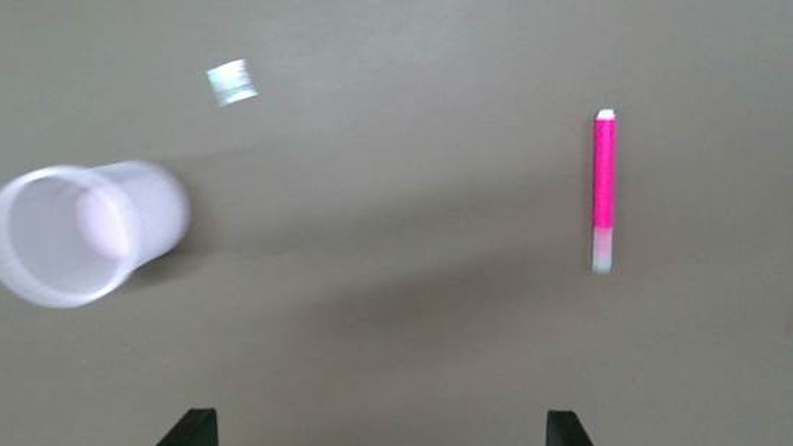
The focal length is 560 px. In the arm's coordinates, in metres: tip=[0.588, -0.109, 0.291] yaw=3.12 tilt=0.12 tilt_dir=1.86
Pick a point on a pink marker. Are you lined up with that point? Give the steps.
Pink marker: pixel (604, 171)
Spot straight below the gripper: (393, 218)
Error right in the picture ≈ 0.171 m
Error up in the picture ≈ 0.036 m
Picture right, in the arm's axes = (cos(yaw), sin(yaw)) = (cos(3.12), sin(3.12)) = (-1.000, 0.022)
Picture up, in the arm's axes = (-sin(yaw), cos(yaw)) = (-0.022, -1.000)
Move = error right × picture right + error up × picture up = 0.171 × (-1.000, 0.022) + 0.036 × (-0.022, -1.000) = (-0.172, -0.032) m
New position = tip + move = (0.588, -0.109) + (-0.172, -0.032) = (0.416, -0.141) m
Length of the move = √((-0.172)² + (-0.032)²) = 0.175 m
Lined up (within 0.02 m)? 0.175 ≥ 0.02, so no
